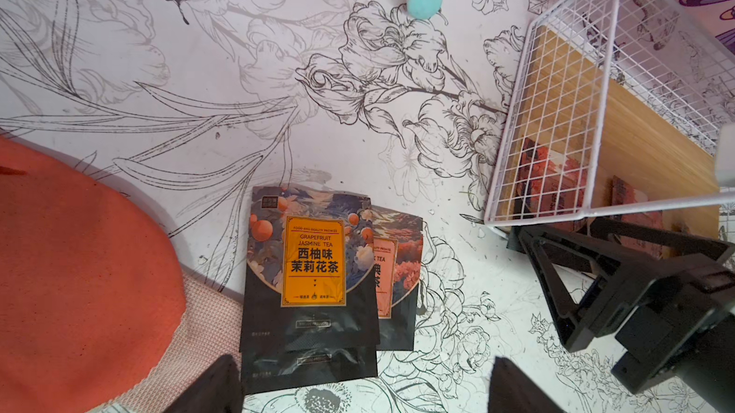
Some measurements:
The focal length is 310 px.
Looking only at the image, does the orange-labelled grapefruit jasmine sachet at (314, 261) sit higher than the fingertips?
yes
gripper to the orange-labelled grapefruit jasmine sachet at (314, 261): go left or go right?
left
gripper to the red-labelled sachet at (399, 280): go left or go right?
right
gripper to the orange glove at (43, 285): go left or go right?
left
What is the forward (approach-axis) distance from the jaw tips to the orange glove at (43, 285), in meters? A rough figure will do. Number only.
0.05
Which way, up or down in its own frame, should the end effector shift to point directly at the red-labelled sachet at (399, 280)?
down
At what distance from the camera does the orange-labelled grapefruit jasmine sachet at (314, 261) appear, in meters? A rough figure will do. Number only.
0.19
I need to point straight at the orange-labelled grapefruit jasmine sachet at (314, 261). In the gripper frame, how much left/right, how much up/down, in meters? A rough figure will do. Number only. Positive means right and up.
[-0.03, -0.03]
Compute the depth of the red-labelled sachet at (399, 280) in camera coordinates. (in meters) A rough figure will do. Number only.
0.22
